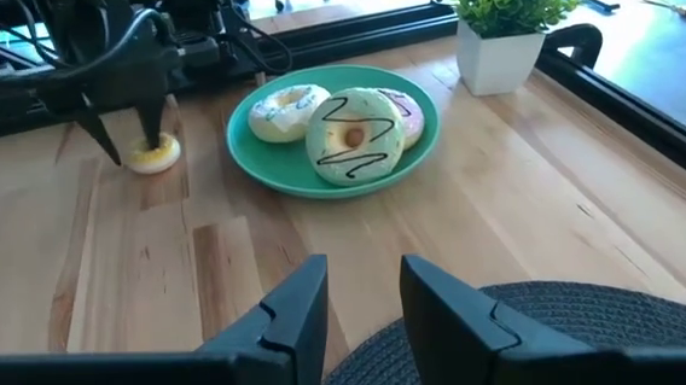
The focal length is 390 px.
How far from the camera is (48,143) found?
0.42 metres

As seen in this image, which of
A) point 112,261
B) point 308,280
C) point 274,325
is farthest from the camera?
point 112,261

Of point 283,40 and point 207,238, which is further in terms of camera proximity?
point 283,40

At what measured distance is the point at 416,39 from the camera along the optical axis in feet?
1.72

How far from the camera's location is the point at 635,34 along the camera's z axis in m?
2.16

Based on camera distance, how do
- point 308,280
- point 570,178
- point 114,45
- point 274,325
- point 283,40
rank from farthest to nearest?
1. point 283,40
2. point 570,178
3. point 114,45
4. point 308,280
5. point 274,325

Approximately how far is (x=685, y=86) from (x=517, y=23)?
6.568ft

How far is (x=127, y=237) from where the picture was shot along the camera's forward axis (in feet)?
1.04

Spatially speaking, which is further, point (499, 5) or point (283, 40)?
point (283, 40)

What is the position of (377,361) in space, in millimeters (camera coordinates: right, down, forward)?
(21, 101, 231)

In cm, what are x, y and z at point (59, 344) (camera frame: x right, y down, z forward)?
(-19.0, 10.2, 25.2)

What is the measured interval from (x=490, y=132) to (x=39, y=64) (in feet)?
1.55

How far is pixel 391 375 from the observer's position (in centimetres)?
22.5

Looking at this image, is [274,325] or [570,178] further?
[570,178]

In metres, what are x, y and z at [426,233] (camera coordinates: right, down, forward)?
(0.064, 0.032, 0.300)

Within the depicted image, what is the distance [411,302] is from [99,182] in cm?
37.1

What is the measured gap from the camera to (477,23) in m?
0.37

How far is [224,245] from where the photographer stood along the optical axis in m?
0.30

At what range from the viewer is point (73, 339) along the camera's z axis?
9.97 inches

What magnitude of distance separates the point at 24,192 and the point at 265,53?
299 mm

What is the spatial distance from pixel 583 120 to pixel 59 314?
1.575ft

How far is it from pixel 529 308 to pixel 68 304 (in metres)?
0.32

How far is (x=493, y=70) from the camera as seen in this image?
1.317 feet
